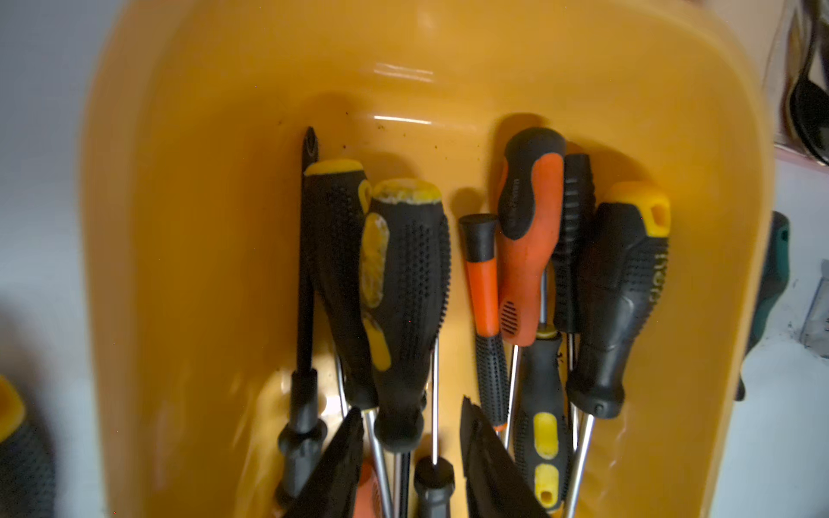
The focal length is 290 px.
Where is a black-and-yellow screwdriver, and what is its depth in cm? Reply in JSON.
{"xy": [404, 254], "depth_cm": 7.1}
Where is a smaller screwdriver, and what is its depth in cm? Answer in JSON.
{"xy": [479, 225], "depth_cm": 11.3}
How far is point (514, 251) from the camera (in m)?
0.116
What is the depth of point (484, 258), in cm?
11.7
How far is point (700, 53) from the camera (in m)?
0.070
